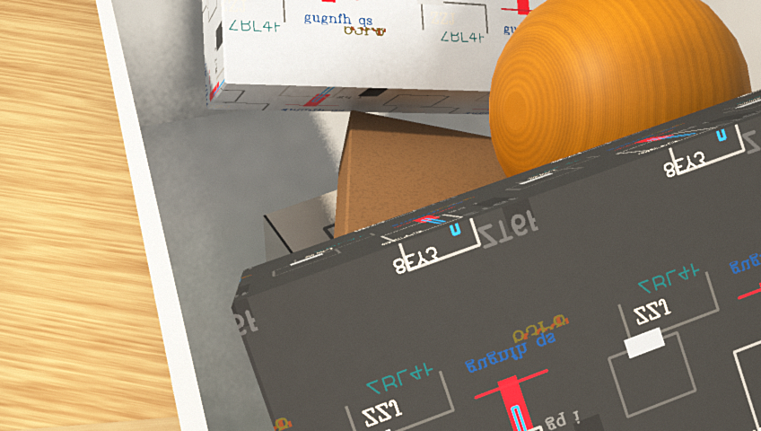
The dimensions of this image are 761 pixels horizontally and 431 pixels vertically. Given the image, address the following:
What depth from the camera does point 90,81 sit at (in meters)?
0.474

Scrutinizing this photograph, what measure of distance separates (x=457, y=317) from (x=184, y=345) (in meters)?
0.062

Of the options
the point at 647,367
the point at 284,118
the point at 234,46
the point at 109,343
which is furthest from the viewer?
the point at 284,118

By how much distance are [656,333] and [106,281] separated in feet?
0.849

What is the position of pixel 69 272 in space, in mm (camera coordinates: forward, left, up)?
(367, 131, -24)

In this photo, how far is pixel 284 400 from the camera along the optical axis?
0.157 meters

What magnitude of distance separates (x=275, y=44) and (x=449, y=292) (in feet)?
0.582

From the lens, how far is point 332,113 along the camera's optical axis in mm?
454

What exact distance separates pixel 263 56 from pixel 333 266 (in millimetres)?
169

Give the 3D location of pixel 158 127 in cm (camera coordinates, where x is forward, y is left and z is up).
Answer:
(43.9, 11.2, 4.4)

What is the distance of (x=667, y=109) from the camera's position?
242mm

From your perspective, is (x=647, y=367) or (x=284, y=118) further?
(x=284, y=118)

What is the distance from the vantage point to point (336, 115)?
0.453m

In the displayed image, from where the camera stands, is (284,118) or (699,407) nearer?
(699,407)

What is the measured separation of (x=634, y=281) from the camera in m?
0.165

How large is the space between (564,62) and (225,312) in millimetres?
171

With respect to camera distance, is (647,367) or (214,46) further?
(214,46)

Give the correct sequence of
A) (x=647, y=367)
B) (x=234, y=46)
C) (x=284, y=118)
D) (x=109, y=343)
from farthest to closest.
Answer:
(x=284, y=118), (x=109, y=343), (x=234, y=46), (x=647, y=367)

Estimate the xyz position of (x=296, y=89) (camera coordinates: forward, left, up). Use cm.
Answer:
(32.0, 3.1, 4.6)

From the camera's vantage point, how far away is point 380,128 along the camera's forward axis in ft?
1.135

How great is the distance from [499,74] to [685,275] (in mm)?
126

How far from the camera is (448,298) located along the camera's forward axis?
6.31 inches

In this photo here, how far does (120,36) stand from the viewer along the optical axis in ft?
1.327
